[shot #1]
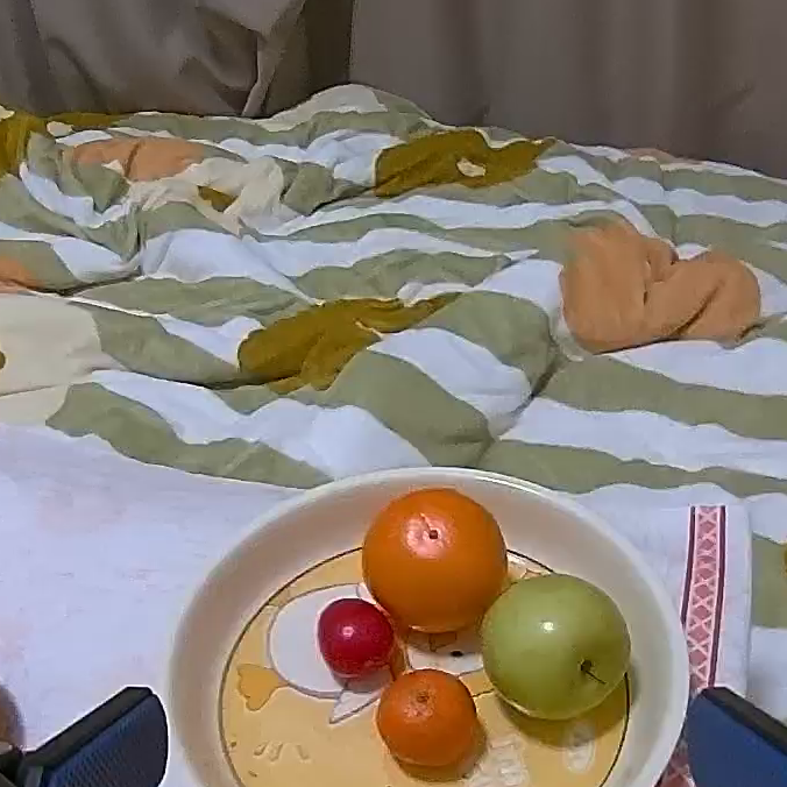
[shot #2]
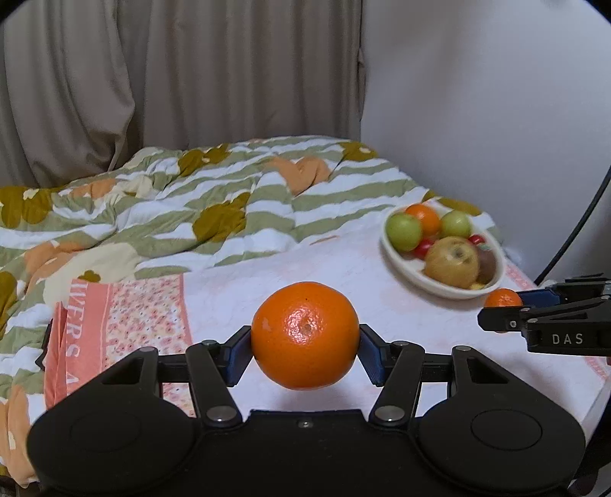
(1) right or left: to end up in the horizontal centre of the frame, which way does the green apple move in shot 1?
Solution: left
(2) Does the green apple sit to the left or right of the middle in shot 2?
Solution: right
